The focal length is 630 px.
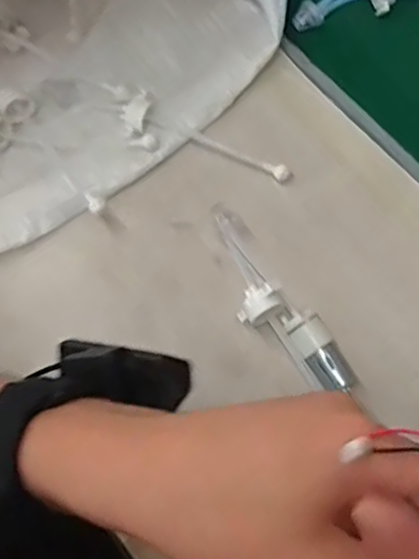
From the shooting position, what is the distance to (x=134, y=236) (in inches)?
19.37

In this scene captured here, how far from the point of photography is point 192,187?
0.490 metres

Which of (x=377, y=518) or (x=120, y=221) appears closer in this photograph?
(x=377, y=518)

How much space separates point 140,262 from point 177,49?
8.05 inches

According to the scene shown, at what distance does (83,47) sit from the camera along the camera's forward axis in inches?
21.50

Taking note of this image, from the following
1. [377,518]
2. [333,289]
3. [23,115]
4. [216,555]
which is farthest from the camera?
[23,115]

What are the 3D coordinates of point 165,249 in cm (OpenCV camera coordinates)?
(-3.3, -2.4, 48.5)

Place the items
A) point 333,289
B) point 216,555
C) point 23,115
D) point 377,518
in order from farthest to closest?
point 23,115 > point 333,289 > point 216,555 > point 377,518

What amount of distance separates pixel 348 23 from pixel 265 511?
1.502 feet

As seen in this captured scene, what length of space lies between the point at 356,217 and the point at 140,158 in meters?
0.180

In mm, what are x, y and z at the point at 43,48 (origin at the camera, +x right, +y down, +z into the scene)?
(-145, -204, 547)

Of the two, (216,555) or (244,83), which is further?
(244,83)

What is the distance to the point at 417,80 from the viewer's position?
1.877ft

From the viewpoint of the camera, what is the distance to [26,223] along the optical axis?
1.627 ft

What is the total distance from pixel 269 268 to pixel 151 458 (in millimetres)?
248

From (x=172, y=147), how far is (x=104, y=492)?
0.323 metres

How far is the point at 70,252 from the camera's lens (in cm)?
49.6

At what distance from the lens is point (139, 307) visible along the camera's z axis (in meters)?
0.476

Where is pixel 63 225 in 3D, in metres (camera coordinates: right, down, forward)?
(-0.113, -0.044, 0.503)

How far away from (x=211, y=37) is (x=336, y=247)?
0.747 ft

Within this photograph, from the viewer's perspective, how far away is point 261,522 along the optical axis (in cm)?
22.4

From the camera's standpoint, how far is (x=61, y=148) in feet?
1.709

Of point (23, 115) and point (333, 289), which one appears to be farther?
point (23, 115)
